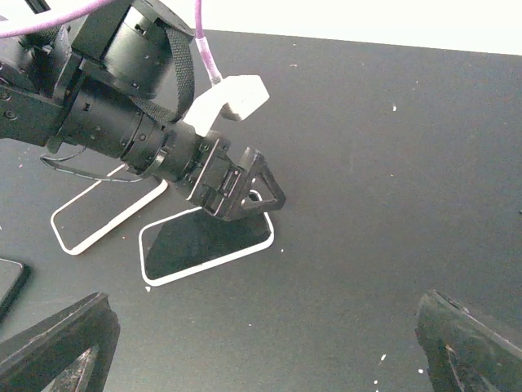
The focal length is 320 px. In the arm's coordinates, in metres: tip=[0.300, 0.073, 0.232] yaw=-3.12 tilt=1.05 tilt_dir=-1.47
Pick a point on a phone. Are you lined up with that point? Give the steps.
Phone: pixel (189, 242)
Where the gripper would land if it went straight down: (301, 375)
Gap right in the picture ≈ -0.121 m
Gap up in the picture ≈ 0.137 m
Picture right, in the arm's axes = (cos(yaw), sin(yaw)) = (cos(-3.12), sin(-3.12)) = (-1.000, -0.022)
Picture up, in the arm's axes = (-sin(yaw), cos(yaw)) = (0.022, -1.000)
Move = gap right * picture right + gap up * picture up = -0.121 * (-1.000, -0.022) + 0.137 * (0.022, -1.000) = (0.124, -0.134) m
New position = tip + move = (0.300, 0.073) + (0.124, -0.134) = (0.424, -0.061) m
Length of the move = sqrt(0.124^2 + (-0.134)^2) = 0.183 m
Lined up (within 0.02 m)? 0.183 >= 0.02, so no
